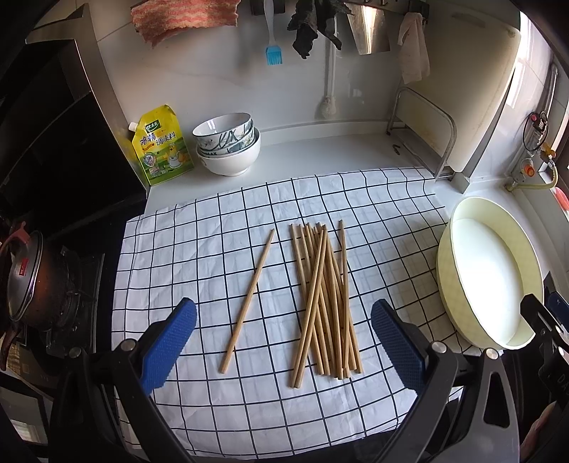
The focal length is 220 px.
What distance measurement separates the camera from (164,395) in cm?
22.0

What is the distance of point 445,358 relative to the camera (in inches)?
2.18

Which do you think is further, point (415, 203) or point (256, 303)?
point (415, 203)

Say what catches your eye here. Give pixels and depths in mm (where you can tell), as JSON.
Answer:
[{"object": "striped rag", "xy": [181, 18]}, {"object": "checked cloth", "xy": [230, 402], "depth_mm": 222}, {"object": "white cutting board", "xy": [472, 88]}, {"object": "yellow seasoning pouch", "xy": [161, 145], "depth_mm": 414}, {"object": "metal rack", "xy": [423, 135], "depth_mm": 401}, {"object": "pot", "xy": [24, 281]}]

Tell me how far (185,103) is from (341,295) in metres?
0.483

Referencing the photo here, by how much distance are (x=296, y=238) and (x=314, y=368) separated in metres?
0.199

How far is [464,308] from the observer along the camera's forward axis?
0.674ft

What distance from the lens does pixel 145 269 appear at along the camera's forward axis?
1.098 ft

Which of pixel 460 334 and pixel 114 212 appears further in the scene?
pixel 114 212

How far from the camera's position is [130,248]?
13.98 inches

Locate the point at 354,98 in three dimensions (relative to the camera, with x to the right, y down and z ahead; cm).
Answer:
(17.5, -35.0, 44.1)

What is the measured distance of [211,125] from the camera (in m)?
0.396

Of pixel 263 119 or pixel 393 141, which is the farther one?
pixel 393 141

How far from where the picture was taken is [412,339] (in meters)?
0.071

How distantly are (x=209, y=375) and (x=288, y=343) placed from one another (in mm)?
120

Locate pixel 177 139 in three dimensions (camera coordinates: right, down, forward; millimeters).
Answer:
(-241, -227, 418)

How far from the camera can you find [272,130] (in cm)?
48.1

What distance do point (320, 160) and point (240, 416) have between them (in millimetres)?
503
